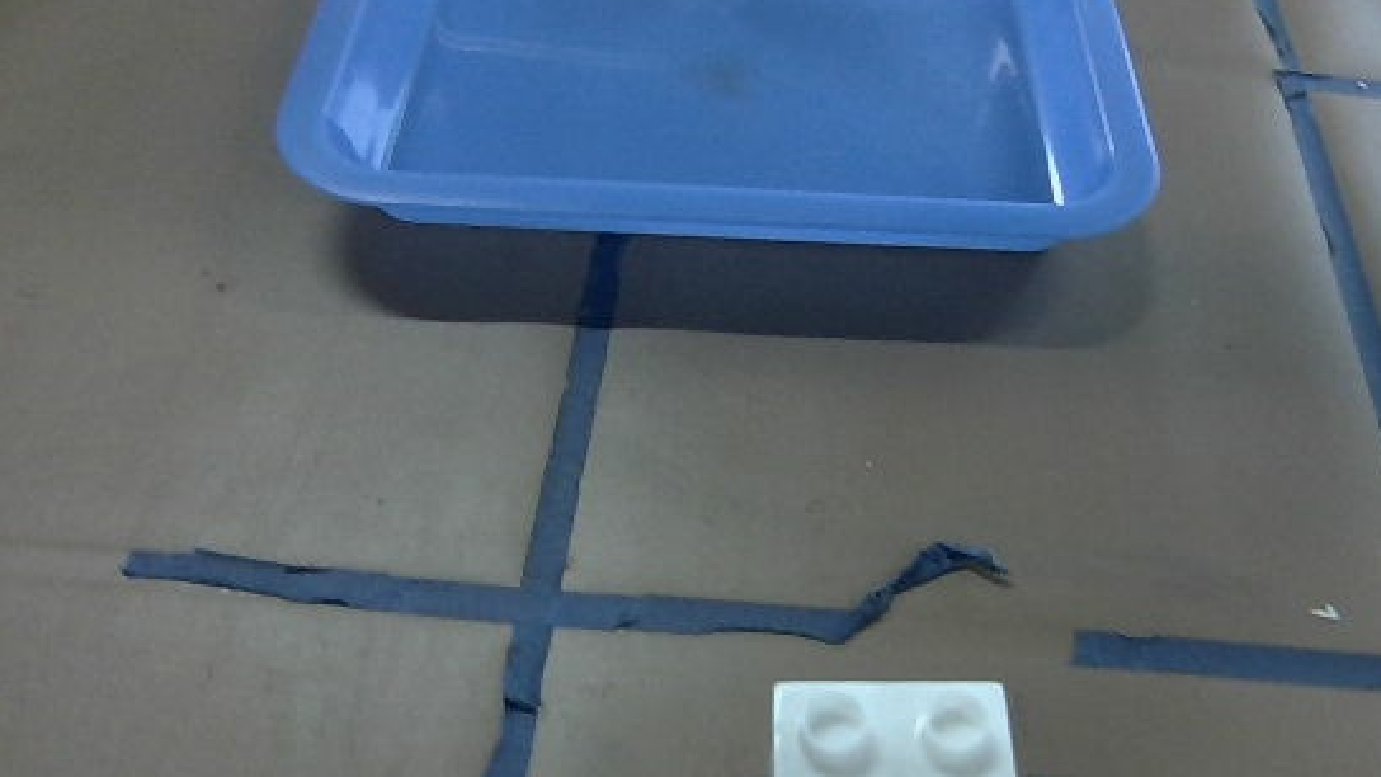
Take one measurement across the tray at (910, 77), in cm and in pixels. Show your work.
Physical size ≈ 27.8 cm
Edges: (308, 38), (1123, 38)
Size in the image = 1123 - 308 = 815 px
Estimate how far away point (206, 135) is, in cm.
40.6
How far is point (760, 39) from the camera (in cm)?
45.8
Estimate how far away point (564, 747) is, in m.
0.284
